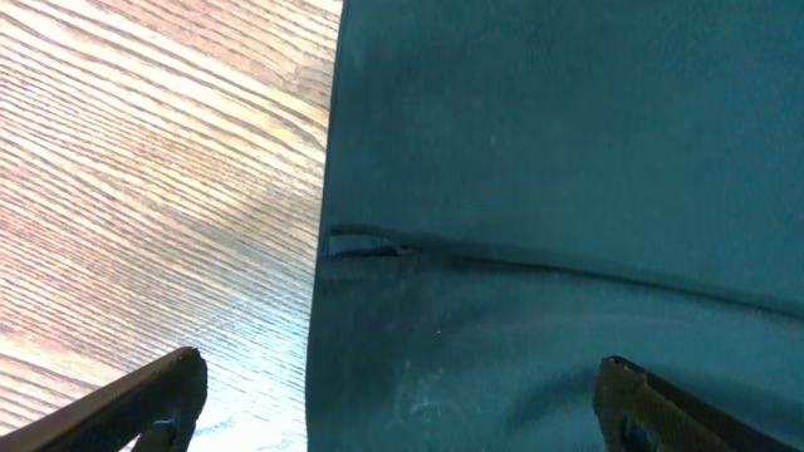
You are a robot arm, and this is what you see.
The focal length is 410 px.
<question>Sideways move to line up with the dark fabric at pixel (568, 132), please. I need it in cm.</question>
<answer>right: 7.7cm</answer>
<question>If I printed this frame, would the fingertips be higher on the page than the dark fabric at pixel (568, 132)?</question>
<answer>no</answer>
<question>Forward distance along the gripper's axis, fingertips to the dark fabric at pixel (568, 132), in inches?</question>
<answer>4.7in</answer>
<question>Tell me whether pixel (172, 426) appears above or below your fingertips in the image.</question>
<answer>below</answer>
